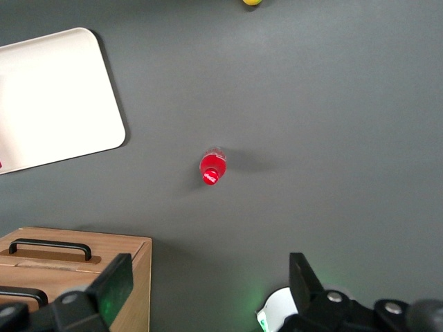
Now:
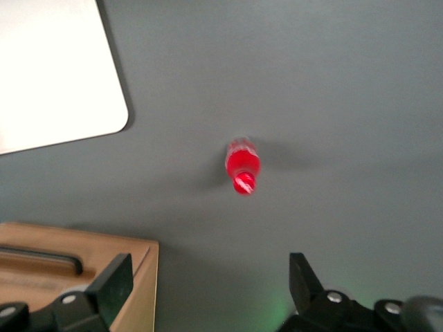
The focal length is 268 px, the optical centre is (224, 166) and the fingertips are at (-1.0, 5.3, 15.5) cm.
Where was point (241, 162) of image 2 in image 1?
[209, 163]
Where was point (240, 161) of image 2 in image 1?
[208, 162]
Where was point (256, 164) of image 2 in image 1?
[221, 164]
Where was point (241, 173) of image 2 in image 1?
[208, 170]
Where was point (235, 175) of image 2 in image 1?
[203, 173]
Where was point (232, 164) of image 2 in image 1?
[203, 165]
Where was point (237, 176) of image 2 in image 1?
[206, 173]
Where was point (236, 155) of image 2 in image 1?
[206, 158]
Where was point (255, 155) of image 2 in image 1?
[222, 158]
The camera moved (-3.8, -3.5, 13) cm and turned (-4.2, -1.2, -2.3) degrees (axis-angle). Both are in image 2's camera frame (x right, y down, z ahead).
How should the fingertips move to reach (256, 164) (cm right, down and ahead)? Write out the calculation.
In image 1: (221, 164)
Lens distortion: small
With the camera's turn undone = (221, 164) rotated by (4.2, 1.2, 2.3) degrees = (227, 144)
Parallax in x = 227 - 256 = -29 px
Pixels from centre = 227 - 224 = 3 px
Depth = (focal length * move right - pixels from centre * move ahead) / parallax = (268 * (-3.8) - 3 * 13) / (-29) = (-1018.4 - 39) / (-29) = -1057.4 / (-29) = 36.5 cm
Right of the camera = (x - centre x) * depth / focal length = (256 - 224) * 36.5 / 268 = 4.4 cm
Down from the camera = (y - centre y) * depth / focal length = (164 - 166) * 36.5 / 268 = -0.3 cm
Offset = (right, down, depth) - fingertips = (4.4, -0.3, 36.5) - (-1.0, 5.3, 15.5) = (5.4, -5.6, 21.0) cm
If I closed now, would that point be between the fingertips? no
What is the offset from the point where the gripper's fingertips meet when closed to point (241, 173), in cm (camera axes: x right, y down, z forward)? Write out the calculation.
In image 1: (208, 170)
Lens distortion: small
With the camera's turn undone = (208, 170) rotated by (4.2, 1.2, 2.3) degrees = (214, 150)
Parallax in x = 214 - 241 = -27 px
Pixels from centre = 214 - 224 = -10 px
Depth = (focal length * move right - pixels from centre * move ahead) / parallax = (268 * (-3.8) - (-10) * 13) / (-27) = (-1018.4 - (-130)) / (-27) = -888.4 / (-27) = 32.9 cm
Right of the camera = (x - centre x) * depth / focal length = (241 - 224) * 32.9 / 268 = 2.1 cm
Down from the camera = (y - centre y) * depth / focal length = (173 - 166) * 32.9 / 268 = 0.9 cm
Offset = (right, down, depth) - fingertips = (2.1, 0.9, 32.9) - (-1.0, 5.3, 15.5) = (3.1, -4.4, 17.4) cm
If I closed now, would that point be between the fingertips? no
